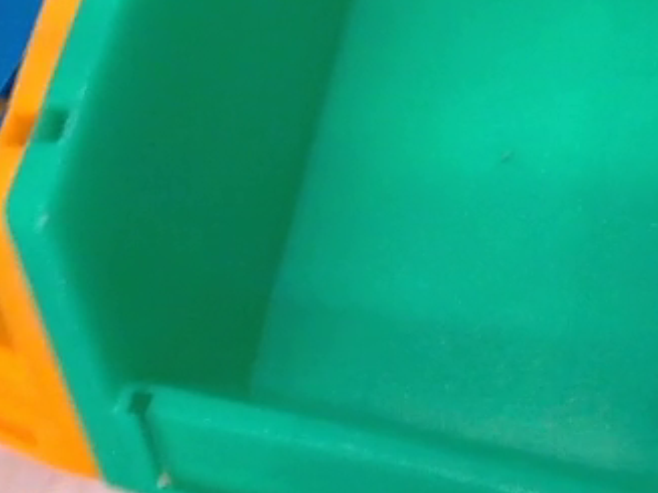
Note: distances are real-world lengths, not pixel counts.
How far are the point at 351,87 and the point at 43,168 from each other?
0.096 meters

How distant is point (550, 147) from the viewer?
0.178m

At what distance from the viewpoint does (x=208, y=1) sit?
6.10 inches

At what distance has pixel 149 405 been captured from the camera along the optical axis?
143mm

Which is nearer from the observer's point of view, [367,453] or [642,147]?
[367,453]

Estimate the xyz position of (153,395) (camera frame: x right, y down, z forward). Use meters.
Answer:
(-0.032, 0.027, 0.143)

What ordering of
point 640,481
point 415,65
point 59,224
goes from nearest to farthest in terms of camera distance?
point 59,224 < point 640,481 < point 415,65

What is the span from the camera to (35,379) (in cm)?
15.0

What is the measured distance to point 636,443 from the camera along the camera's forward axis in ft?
0.497

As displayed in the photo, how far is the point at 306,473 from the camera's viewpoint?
0.440 feet

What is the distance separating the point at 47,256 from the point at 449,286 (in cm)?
8.7

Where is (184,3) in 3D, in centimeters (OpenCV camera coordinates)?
(-2.7, -4.6, 14.8)

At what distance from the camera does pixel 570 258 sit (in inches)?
6.61

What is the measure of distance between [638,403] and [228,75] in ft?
0.342

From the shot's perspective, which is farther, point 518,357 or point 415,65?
point 415,65

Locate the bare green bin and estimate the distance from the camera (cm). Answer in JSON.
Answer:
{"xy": [461, 481], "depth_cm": 12.2}

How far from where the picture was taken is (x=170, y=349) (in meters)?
0.155

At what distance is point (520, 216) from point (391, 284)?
0.032 metres
